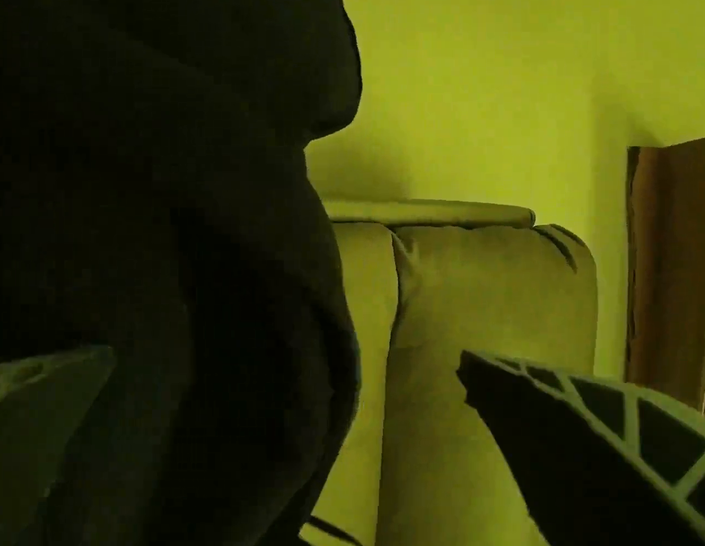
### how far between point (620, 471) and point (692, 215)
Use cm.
112.3

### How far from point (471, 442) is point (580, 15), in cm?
94.4

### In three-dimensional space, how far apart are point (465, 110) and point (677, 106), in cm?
46.8

